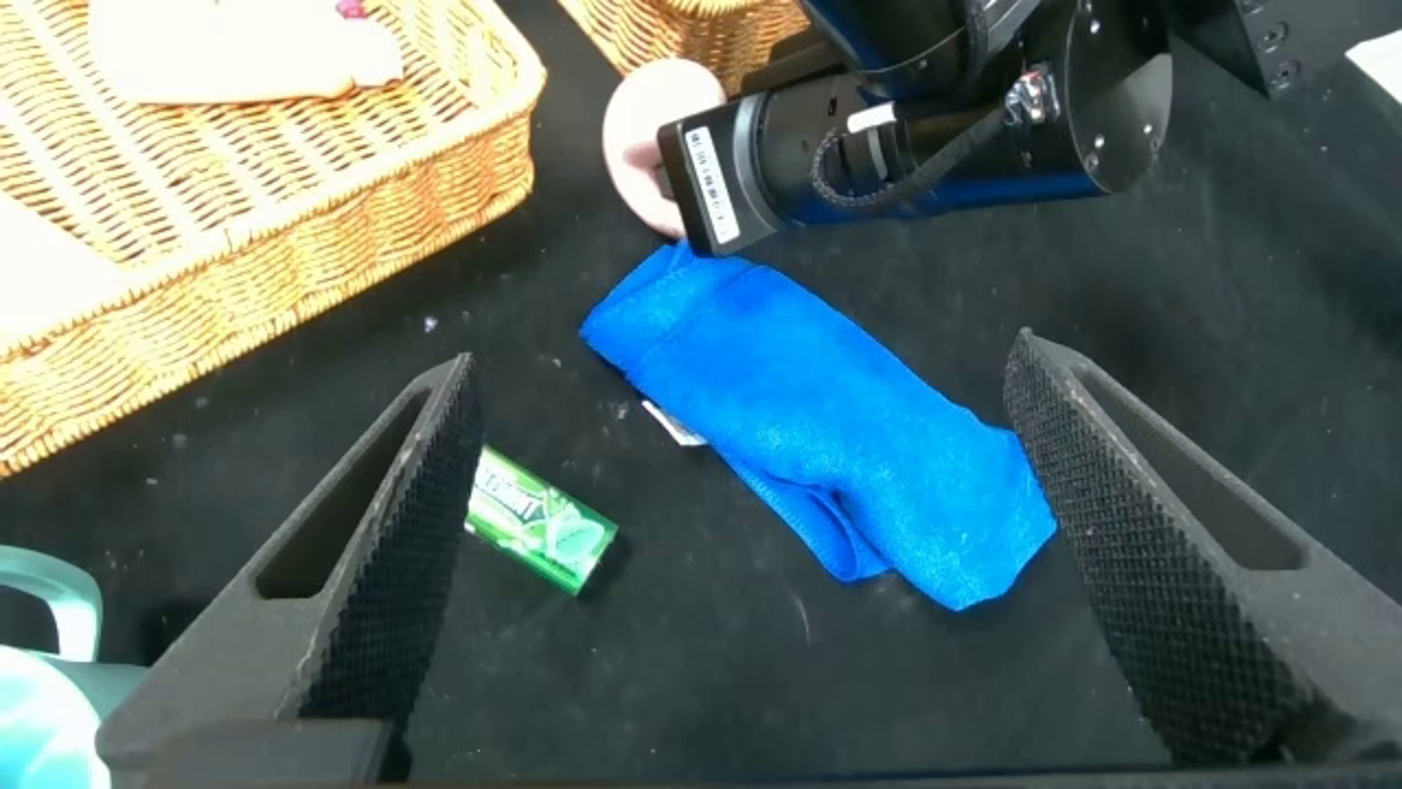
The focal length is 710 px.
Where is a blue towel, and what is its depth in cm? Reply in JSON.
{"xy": [899, 483], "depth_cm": 26.6}
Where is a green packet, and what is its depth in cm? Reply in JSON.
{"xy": [529, 518], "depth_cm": 26.7}
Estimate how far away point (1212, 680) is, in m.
0.077
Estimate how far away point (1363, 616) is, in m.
0.071
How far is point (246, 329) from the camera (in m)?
0.278
